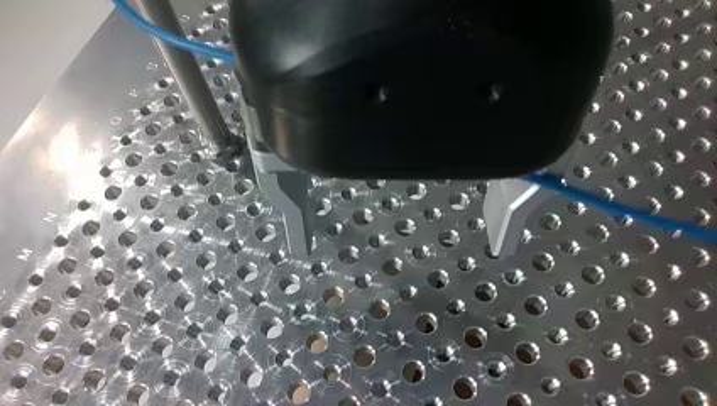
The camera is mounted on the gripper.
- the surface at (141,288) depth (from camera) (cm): 22.4
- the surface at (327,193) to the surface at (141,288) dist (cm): 9.2
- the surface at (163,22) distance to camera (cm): 18.8
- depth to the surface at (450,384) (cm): 19.6
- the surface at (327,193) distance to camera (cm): 24.1
